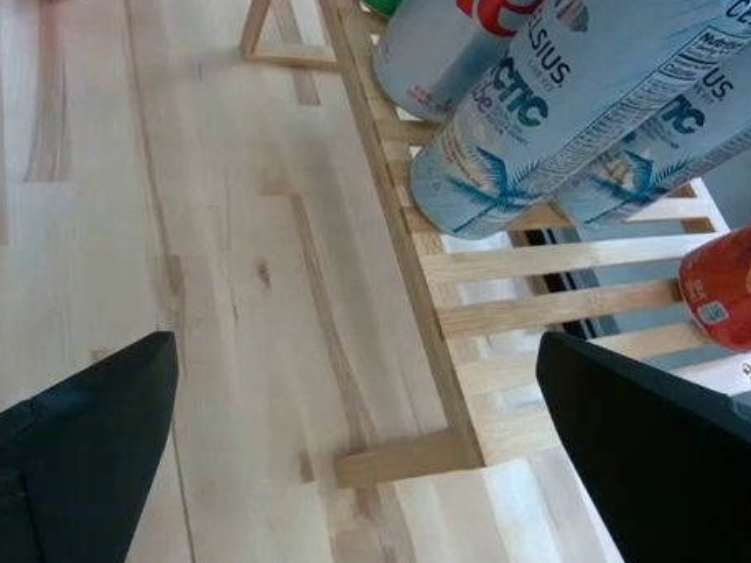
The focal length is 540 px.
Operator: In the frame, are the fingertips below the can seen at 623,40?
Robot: Yes
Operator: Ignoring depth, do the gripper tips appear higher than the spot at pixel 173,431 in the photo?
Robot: Yes
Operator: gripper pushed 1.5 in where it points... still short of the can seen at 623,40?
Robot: Yes
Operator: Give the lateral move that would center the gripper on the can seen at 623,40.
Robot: Right: 8.1 cm
